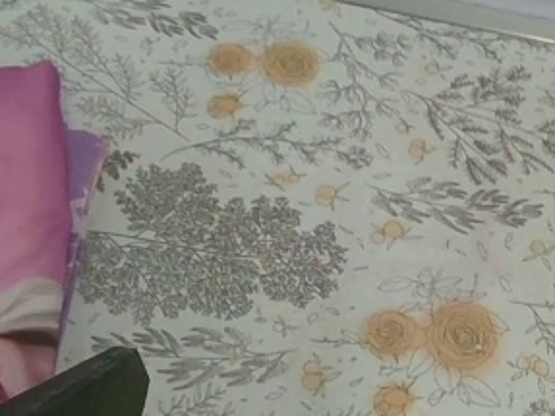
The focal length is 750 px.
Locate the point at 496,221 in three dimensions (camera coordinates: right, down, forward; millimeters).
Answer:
(134, 8, 452)

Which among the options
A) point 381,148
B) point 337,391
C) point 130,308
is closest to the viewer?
point 337,391

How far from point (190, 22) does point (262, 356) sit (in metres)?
0.248

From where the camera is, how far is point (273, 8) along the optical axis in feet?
1.786

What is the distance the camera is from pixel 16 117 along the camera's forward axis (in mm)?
445

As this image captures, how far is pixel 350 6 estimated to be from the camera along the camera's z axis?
1.786ft

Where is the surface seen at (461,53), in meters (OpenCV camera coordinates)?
(0.128, -0.108, 0.521)

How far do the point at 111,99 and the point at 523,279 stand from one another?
283 millimetres

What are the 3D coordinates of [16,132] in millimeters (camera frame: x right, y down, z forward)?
(-142, -40, 442)

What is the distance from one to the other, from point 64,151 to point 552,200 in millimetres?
292

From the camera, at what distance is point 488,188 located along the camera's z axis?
464 mm

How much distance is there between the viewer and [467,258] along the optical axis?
1.442 ft

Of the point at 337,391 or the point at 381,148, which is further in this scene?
the point at 381,148

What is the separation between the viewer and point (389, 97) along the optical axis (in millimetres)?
502

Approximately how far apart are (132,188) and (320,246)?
119mm

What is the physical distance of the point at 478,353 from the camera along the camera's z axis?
0.409m

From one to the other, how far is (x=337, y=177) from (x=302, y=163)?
24 mm

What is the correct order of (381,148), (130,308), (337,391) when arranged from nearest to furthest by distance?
(337,391)
(130,308)
(381,148)

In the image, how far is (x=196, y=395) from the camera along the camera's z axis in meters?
0.404

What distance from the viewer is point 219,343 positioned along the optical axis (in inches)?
16.46

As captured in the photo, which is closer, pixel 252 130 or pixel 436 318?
pixel 436 318

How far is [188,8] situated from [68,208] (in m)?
0.182

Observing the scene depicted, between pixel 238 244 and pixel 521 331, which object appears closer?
pixel 521 331
